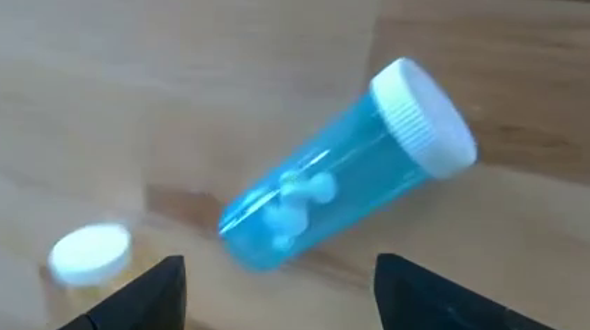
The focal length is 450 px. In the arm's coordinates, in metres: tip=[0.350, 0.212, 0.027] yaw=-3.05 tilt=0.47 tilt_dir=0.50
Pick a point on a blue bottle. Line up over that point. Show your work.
Blue bottle: at (341, 167)
Going straight down, the gripper lands at: (309, 236)
Offset right in the picture ≈ 0.006 m
Offset up in the picture ≈ 0.023 m
Picture right, in the arm's axes = (cos(yaw), sin(yaw)) = (cos(-3.05), sin(-3.05)) = (-0.996, -0.091)
Picture up, in the arm's axes = (-sin(yaw), cos(yaw)) = (0.091, -0.996)
Move = offset right × picture right + offset up × picture up = 0.006 × (-0.996, -0.091) + 0.023 × (0.091, -0.996) = (-0.004, -0.023) m
Target = tip + move = (0.350, 0.212) + (-0.004, -0.023) = (0.346, 0.189) m
Distance to move = √((-0.004)² + (-0.023)²) = 0.023 m
Lined up to begin with (within 0.02 m)? 0.023 ≥ 0.02, so no
